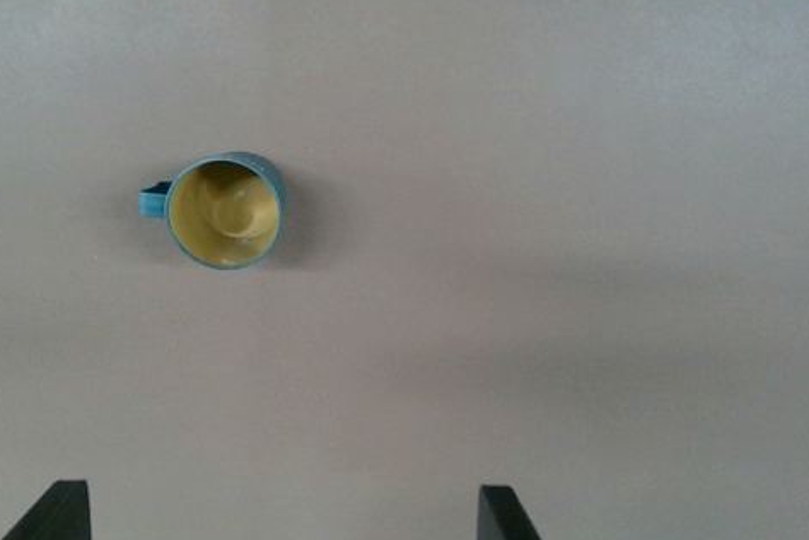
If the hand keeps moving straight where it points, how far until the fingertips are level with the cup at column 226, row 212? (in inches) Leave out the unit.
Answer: 16.1
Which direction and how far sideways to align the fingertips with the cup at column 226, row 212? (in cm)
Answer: left by 7.7
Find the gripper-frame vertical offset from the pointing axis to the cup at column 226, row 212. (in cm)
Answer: up by 5.2
